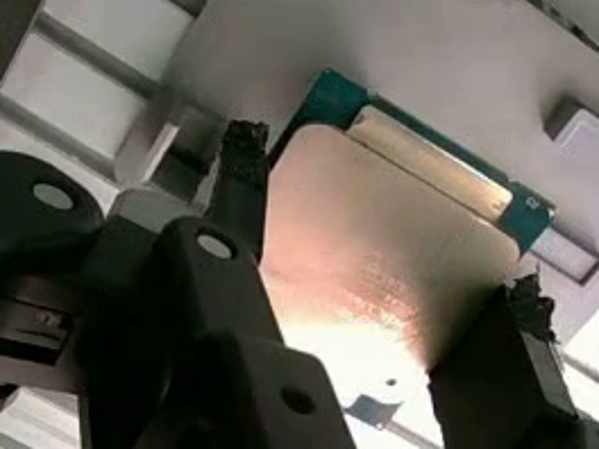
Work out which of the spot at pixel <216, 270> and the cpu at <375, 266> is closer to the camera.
spot at pixel <216, 270>
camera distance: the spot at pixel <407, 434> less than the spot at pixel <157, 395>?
No.
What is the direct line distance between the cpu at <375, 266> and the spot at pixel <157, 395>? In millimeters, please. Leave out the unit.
57
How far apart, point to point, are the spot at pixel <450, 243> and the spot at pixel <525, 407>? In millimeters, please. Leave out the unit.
29
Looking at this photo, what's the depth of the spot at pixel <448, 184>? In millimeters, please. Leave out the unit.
143
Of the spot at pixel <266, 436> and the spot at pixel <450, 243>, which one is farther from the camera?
spot at pixel <450, 243>
